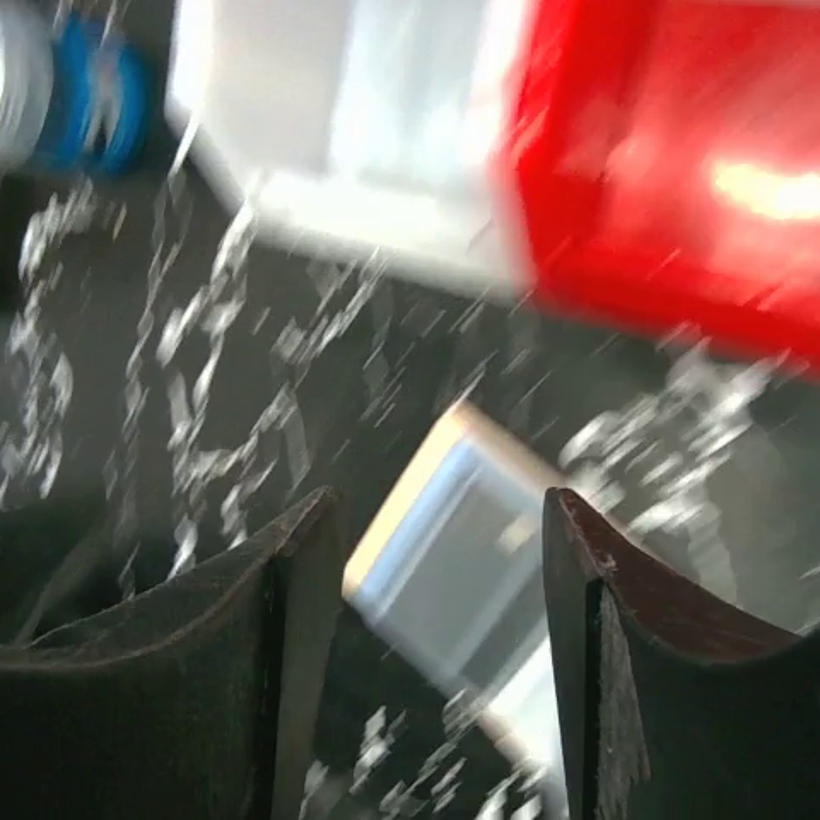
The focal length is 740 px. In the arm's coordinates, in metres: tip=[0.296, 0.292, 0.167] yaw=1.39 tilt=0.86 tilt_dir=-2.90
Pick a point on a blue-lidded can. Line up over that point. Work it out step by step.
Blue-lidded can: at (26, 89)
Where the gripper would land: (622, 424)
Offset right in the picture ≈ -0.240 m
Offset up in the picture ≈ 0.139 m
Picture right, in the arm's axes = (cos(yaw), sin(yaw)) = (cos(1.39), sin(1.39)) = (0.180, 0.984)
Picture up, in the arm's axes = (-sin(yaw), cos(yaw)) = (-0.984, 0.180)
Move = offset right · picture right + offset up · picture up = -0.240 · (0.180, 0.984) + 0.139 · (-0.984, 0.180) = (-0.180, -0.211) m
Target = tip + move = (0.296, 0.292) + (-0.180, -0.211) = (0.116, 0.081) m
Length of the move = √((-0.180)² + (-0.211)²) = 0.277 m
Already lined up (within 0.02 m)? 0.277 ≥ 0.02, so no
